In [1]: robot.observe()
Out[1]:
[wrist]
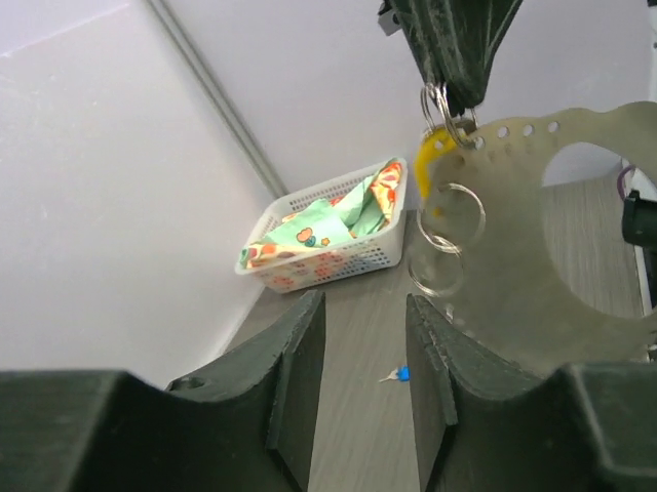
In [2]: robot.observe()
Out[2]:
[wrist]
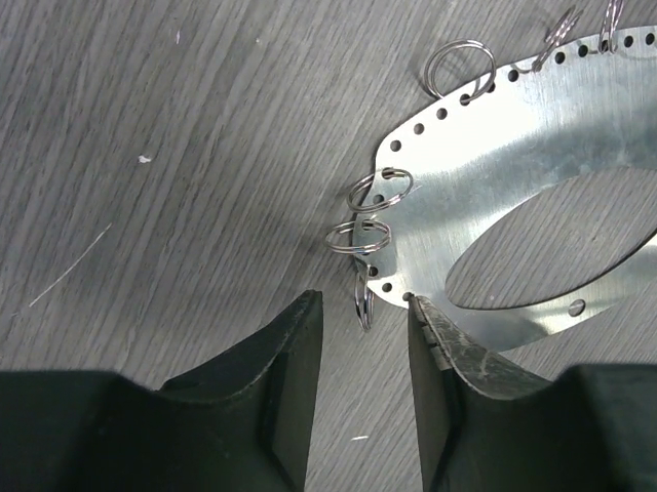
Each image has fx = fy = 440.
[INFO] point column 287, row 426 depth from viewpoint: 0.090 meters
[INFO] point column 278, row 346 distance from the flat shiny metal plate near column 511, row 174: 0.114 meters
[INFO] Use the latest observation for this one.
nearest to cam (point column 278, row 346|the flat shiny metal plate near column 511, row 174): point column 278, row 346
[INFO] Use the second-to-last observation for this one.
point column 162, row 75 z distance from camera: 0.891 meters
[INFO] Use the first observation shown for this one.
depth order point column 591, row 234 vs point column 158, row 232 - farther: point column 158, row 232
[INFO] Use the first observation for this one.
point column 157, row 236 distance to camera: 0.840 meters
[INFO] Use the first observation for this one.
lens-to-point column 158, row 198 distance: 0.849 meters
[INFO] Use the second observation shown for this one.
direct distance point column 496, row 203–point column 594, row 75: 0.059 meters
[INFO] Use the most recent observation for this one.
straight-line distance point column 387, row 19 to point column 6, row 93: 0.111 meters
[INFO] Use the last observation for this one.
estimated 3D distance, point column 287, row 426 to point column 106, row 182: 0.096 meters
